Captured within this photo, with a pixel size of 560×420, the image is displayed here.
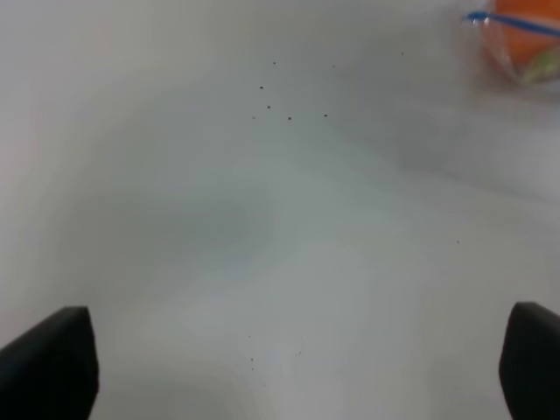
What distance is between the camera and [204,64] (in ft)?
1.536

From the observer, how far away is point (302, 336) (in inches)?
14.88

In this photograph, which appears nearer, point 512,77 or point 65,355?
point 65,355

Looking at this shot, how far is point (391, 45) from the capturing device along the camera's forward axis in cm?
47.0

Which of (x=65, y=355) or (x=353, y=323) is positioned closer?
(x=65, y=355)

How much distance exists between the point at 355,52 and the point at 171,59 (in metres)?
0.162

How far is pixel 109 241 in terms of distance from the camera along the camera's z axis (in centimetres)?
40.9

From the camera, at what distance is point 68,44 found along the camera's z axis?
480mm

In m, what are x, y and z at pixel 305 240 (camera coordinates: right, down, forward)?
(0.020, 0.025, 0.405)

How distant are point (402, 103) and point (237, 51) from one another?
15.2 centimetres

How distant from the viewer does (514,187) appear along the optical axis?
417 mm

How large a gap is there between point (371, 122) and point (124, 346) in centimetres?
25.8

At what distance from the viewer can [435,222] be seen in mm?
408

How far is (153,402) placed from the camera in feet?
1.196

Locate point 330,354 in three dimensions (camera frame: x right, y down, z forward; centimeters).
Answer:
(3.6, 10.3, 37.3)

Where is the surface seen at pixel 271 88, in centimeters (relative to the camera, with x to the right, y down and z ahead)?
(-0.6, -10.1, 45.7)

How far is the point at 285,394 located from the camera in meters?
0.364

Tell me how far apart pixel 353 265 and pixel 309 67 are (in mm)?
180

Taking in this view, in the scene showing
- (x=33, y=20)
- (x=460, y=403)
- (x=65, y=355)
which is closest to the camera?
(x=65, y=355)

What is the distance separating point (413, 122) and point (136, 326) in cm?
26.9

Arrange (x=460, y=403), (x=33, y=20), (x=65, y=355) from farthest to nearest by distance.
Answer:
(x=33, y=20) > (x=460, y=403) > (x=65, y=355)

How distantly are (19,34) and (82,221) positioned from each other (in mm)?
199
